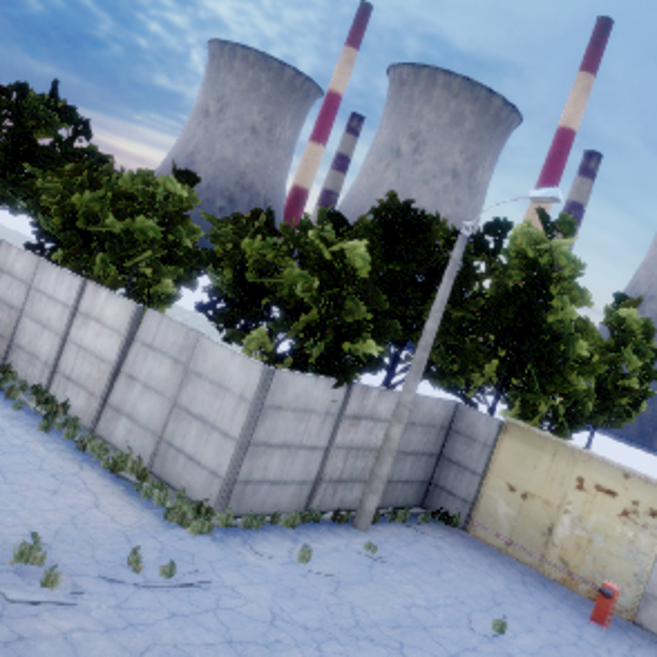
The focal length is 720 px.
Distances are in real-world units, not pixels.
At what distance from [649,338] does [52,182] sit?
27.5m

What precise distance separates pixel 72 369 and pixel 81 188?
828 cm

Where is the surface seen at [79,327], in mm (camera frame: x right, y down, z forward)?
(-6970, -55, 22692)

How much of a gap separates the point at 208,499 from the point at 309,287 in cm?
594

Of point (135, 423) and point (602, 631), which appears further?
point (135, 423)

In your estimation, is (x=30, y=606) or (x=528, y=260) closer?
(x=30, y=606)

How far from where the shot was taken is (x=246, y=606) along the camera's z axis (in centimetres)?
1368

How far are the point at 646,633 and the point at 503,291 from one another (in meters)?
11.8

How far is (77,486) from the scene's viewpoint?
17180 mm

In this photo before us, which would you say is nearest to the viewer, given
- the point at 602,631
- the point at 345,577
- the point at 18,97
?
the point at 345,577

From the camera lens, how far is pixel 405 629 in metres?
14.5

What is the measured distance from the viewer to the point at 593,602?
19.4 metres

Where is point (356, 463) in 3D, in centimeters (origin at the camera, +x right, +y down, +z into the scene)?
(97, 384, 2064)

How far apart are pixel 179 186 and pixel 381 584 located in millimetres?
14568

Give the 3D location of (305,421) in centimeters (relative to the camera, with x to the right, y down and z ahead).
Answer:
(-42, 234, 1863)

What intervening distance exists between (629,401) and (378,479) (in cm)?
1879

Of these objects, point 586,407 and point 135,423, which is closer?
point 135,423

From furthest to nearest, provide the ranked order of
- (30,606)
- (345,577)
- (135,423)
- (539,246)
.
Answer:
(539,246) > (135,423) > (345,577) > (30,606)

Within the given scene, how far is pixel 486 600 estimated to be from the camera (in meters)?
17.3

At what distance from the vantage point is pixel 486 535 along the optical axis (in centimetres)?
2202

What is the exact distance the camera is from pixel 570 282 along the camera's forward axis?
2640 cm

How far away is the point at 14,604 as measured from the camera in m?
11.8

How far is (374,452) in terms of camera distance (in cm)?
2109
